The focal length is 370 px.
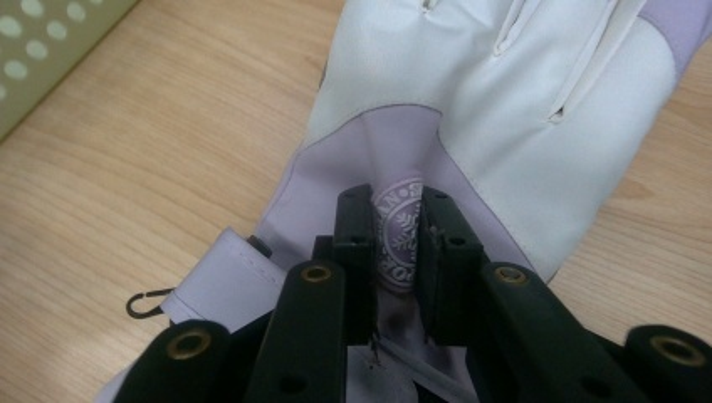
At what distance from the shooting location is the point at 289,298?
6.3 centimetres

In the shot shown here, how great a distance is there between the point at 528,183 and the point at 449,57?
0.147ft

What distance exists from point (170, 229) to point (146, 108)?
76mm

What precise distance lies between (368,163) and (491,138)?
3.8 cm

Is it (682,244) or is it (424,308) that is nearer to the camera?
(424,308)

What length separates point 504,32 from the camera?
10.1 cm

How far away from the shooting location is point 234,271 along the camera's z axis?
9.1 centimetres

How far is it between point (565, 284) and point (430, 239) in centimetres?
11.4

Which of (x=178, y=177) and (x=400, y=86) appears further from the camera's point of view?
(x=178, y=177)

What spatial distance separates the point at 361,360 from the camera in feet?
0.251

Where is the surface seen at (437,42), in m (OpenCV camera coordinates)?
(0.021, -0.041, 0.095)

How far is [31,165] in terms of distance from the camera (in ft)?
0.641

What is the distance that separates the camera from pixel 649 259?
163 mm

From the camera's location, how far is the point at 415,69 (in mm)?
96

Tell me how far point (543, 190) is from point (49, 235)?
8.75 inches

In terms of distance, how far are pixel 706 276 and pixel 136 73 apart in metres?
0.308

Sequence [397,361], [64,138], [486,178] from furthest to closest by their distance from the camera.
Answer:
[64,138], [486,178], [397,361]

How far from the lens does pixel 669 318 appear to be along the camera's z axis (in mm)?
154

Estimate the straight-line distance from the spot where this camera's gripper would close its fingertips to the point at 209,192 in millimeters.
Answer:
111

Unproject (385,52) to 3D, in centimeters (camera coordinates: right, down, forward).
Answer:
(0.8, -3.9, 9.7)

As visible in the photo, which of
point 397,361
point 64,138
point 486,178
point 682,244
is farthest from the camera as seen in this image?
point 64,138

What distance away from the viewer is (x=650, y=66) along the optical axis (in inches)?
4.07

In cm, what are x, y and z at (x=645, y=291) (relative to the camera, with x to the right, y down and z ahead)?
(12.7, 4.0, 15.8)

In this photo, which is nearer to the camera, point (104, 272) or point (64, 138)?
point (104, 272)

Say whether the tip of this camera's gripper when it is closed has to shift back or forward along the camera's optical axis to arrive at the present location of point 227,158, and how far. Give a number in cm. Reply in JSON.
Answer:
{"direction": "forward", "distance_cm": 8.0}

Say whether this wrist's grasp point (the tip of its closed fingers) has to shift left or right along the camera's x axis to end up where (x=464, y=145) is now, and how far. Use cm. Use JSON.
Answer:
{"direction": "right", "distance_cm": 2.3}

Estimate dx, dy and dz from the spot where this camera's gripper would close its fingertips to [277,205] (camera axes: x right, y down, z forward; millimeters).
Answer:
(-33, -5, 1)
